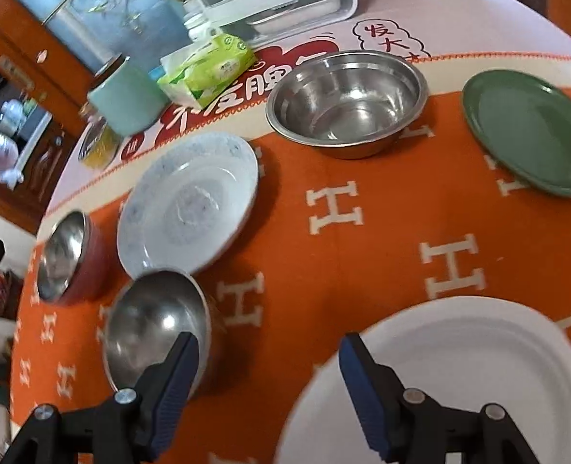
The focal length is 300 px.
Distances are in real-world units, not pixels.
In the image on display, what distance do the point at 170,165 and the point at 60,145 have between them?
150.4 cm

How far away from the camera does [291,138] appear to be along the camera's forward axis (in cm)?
23.6

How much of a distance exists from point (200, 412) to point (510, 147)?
361 mm

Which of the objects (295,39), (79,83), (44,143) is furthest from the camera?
(44,143)

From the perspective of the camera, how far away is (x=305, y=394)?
17.0 centimetres

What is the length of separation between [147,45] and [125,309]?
65.6cm

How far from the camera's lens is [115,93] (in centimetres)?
38.4

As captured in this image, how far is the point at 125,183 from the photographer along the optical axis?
1.305 feet

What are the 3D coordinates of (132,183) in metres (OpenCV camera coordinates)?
(-0.222, -0.076, 0.388)

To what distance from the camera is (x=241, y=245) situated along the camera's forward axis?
0.264 meters

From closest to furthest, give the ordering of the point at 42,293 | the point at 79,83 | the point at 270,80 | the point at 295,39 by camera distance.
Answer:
the point at 42,293 → the point at 270,80 → the point at 295,39 → the point at 79,83

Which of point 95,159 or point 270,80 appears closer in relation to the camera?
point 270,80

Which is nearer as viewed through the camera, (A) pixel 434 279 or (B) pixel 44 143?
(A) pixel 434 279

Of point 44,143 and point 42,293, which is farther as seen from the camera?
point 44,143

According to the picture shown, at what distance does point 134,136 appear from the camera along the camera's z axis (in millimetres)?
469

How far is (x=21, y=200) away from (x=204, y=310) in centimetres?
137.7

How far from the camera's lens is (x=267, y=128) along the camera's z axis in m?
0.331

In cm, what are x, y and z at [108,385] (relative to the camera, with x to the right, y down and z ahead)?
(-19.0, 16.1, 24.4)

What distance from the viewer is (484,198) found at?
0.669ft

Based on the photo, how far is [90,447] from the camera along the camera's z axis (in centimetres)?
5.2

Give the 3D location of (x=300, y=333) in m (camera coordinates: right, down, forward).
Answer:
(0.012, 0.074, 0.208)

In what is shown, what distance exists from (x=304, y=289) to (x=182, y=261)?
12.4 centimetres

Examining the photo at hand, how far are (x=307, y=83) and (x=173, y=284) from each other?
0.796 feet
